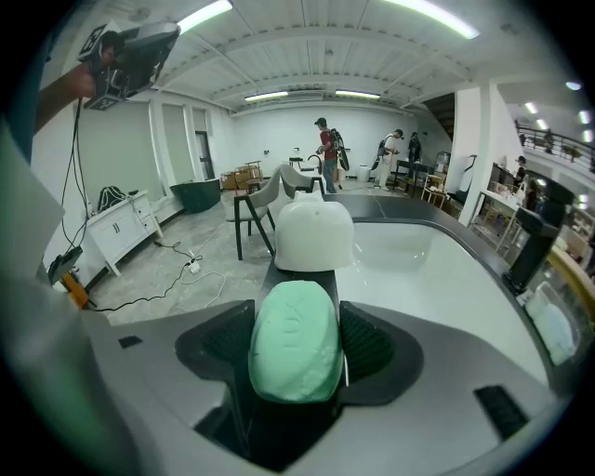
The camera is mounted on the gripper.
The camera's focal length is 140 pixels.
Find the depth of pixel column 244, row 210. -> 1.23 metres
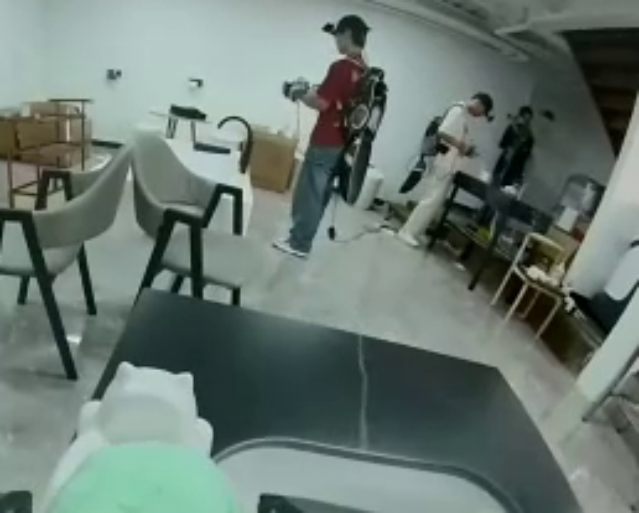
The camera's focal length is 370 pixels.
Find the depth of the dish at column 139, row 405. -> 0.18 metres
